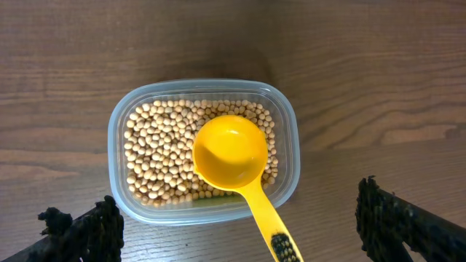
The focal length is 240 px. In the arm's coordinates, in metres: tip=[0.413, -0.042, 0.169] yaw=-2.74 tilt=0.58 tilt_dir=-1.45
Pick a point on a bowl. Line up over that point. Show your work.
Bowl: pixel (217, 209)
Going straight down, the gripper lands at: (208, 187)
Error right in the picture: about 0.009 m
Error up in the picture: about -0.021 m
Picture right, in the arm's axes = (cos(yaw), sin(yaw)) = (cos(-2.74), sin(-2.74)) = (-0.920, -0.391)
Picture up, in the arm's axes = (-sin(yaw), cos(yaw)) = (0.391, -0.920)
Move = error right * picture right + error up * picture up = 0.009 * (-0.920, -0.391) + (-0.021) * (0.391, -0.920) = (-0.016, 0.016) m
Target = tip + move = (0.413, -0.042) + (-0.016, 0.016) = (0.397, -0.026) m
Distance to move = sqrt((-0.016)^2 + 0.016^2) = 0.023 m
Lined up to begin with (within 0.02 m)? 0.023 >= 0.02, so no
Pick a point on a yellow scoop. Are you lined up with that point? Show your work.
Yellow scoop: pixel (230, 156)
Going straight down, the gripper lands at: (208, 187)
Error right in the picture: about 0.019 m
Error up in the picture: about 0.025 m
Picture right, in the arm's axes = (cos(yaw), sin(yaw)) = (cos(-2.74), sin(-2.74)) = (-0.920, -0.391)
Picture up, in the arm's axes = (-sin(yaw), cos(yaw)) = (0.391, -0.920)
Move = error right * picture right + error up * picture up = 0.019 * (-0.920, -0.391) + 0.025 * (0.391, -0.920) = (-0.008, -0.030) m
Target = tip + move = (0.413, -0.042) + (-0.008, -0.030) = (0.405, -0.072) m
Distance to move = sqrt((-0.008)^2 + (-0.030)^2) = 0.031 m
Lined up (within 0.02 m)? 0.031 >= 0.02, so no
